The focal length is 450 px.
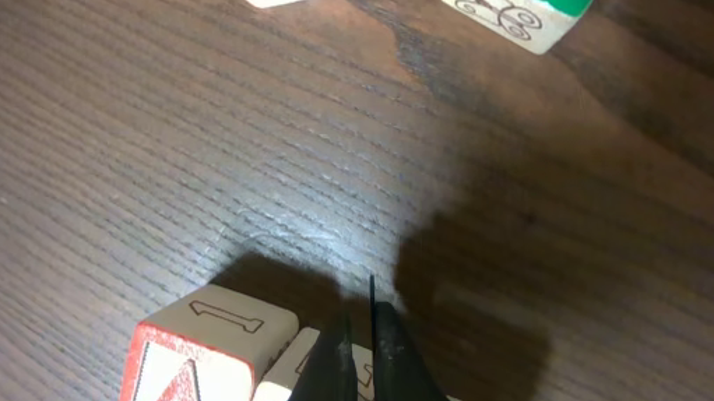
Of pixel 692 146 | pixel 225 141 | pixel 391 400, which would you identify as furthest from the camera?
pixel 225 141

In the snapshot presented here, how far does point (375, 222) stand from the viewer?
0.118 m

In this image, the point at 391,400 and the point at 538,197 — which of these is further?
the point at 538,197

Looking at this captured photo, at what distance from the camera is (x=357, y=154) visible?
117mm

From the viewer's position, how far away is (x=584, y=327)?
11.1 cm

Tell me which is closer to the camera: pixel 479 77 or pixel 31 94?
pixel 479 77

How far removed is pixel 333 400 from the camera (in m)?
0.062

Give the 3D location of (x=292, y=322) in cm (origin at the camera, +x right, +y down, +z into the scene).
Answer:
(-1.7, 3.2, 12.1)

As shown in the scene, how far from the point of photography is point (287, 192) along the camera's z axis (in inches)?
4.80

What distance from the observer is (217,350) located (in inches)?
3.84

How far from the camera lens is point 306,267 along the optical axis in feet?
0.404

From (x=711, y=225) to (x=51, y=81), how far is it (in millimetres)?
180

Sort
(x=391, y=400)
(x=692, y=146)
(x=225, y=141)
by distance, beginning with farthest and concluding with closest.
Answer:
(x=225, y=141)
(x=692, y=146)
(x=391, y=400)

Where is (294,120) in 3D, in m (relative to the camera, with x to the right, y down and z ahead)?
(-0.017, -0.021, 0.119)

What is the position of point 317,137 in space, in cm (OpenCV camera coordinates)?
(-1.0, -1.7, 11.9)

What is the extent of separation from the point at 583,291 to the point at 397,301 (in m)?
0.045

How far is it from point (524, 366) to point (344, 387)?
6.7 centimetres

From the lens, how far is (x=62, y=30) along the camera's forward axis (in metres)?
0.130

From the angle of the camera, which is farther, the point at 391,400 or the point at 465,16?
the point at 465,16

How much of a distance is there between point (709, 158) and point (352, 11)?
90 millimetres

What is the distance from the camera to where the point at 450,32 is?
11.0 cm

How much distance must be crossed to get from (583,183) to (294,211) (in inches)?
2.85

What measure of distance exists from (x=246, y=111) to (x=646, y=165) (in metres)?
0.100
